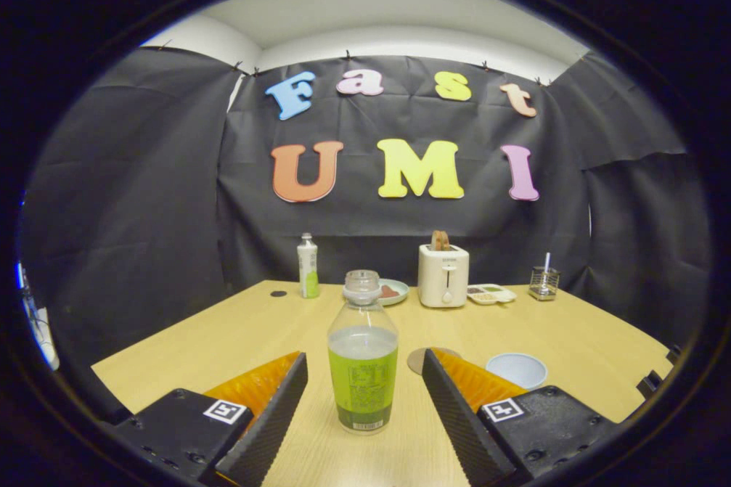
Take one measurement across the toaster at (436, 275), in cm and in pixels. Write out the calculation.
True size ~ 13.5 cm
Edge pixels: (418, 275), (468, 277)
Apparent size = sqrt((468 - 418)**2 + (277 - 275)**2) = 50 px
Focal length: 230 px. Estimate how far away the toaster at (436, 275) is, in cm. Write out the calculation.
Depth = focal length * true size / apparent size = 230 * 13.5 / 50 = 62.1 cm
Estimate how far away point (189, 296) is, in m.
0.725
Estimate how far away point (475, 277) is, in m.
0.897
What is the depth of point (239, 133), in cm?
85.0
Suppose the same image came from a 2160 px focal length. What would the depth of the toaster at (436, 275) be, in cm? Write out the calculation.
Depth = focal length * true size / apparent size = 2160 * 13.5 / 50 = 583.2 cm
